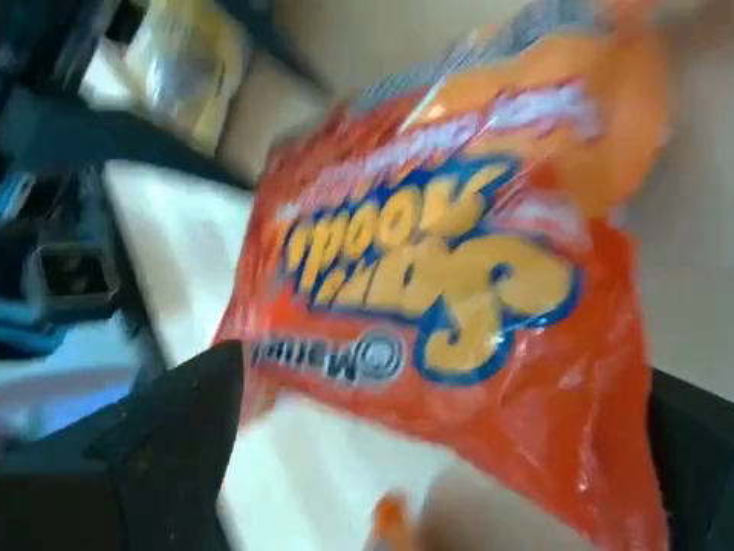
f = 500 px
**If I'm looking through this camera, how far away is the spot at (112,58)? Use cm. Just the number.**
25.5

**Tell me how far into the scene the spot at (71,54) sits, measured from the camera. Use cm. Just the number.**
16.4

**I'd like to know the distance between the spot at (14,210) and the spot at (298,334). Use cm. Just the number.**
14.6

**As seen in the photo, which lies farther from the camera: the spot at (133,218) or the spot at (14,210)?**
spot at (133,218)

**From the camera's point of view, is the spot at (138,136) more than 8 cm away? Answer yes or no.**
Yes.

